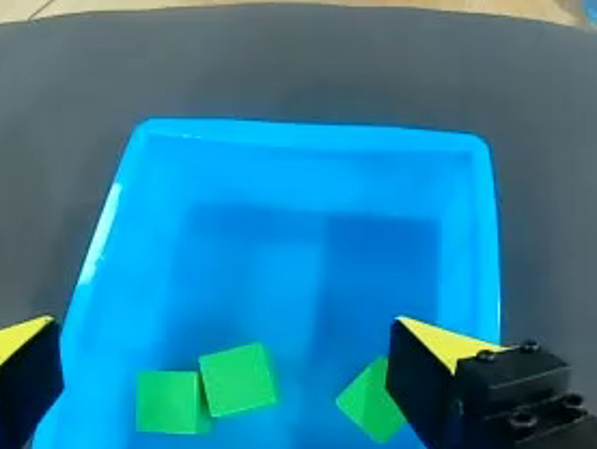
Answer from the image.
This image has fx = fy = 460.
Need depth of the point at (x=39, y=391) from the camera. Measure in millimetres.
90 mm
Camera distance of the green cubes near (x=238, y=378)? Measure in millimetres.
193 mm
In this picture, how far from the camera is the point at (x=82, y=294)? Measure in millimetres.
184 mm
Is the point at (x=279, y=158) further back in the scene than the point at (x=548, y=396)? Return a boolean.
true
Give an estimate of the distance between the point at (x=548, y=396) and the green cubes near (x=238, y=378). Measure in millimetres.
144 mm
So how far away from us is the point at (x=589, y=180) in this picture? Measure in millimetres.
254 mm
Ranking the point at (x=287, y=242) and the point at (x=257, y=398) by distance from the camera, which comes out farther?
the point at (x=287, y=242)
